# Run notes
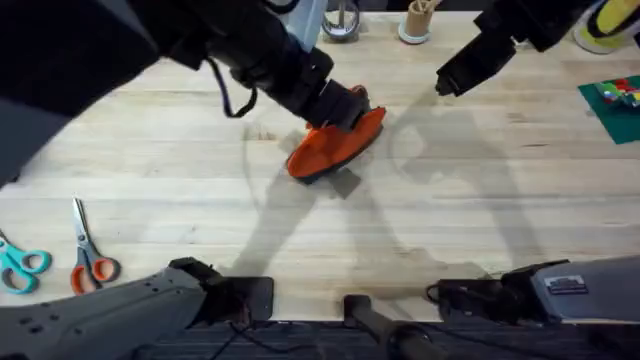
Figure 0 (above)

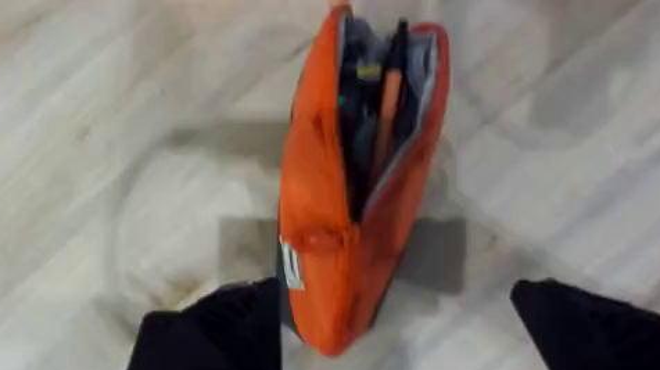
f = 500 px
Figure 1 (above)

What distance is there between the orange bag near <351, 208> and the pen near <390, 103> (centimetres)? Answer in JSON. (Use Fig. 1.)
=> {"estimate_cm": 8.8}
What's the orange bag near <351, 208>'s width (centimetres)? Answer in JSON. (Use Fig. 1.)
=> {"estimate_cm": 9.3}
